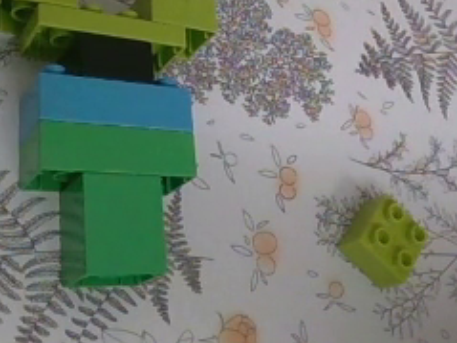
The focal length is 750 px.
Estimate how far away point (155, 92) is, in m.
0.302
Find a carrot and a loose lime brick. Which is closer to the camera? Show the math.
Carrot: pixel (102, 129), depth ≈ 28.5 cm
Loose lime brick: pixel (385, 238), depth ≈ 35.4 cm
Depths: 28.5 < 35.4
Answer: carrot
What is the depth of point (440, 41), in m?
0.451
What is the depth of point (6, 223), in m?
0.289
